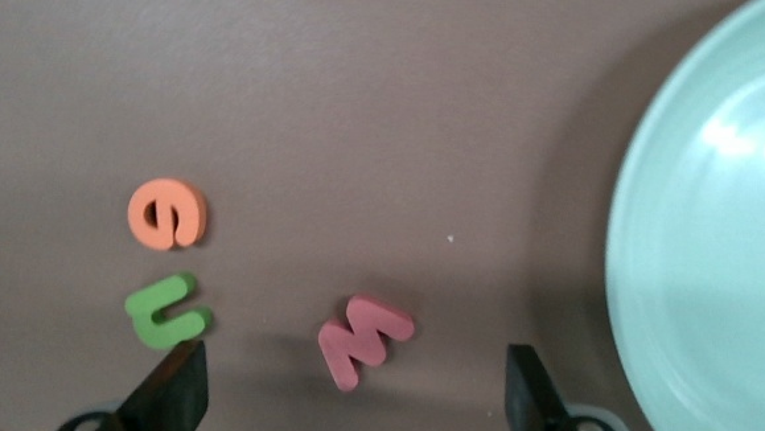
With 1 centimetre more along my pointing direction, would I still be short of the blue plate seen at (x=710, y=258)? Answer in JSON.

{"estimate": true}

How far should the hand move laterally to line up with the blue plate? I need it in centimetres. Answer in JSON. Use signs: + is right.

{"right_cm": 12.7}

